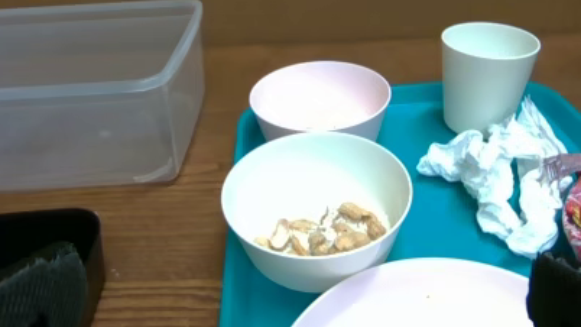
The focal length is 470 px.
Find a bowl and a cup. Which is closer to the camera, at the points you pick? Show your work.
Bowl: pixel (314, 171), depth: about 33.1 cm
Cup: pixel (495, 42), depth: about 40.2 cm
Depths: 33.1 < 40.2
Closer to the camera: bowl
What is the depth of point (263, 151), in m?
0.323
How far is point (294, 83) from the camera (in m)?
0.424
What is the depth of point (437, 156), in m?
0.350
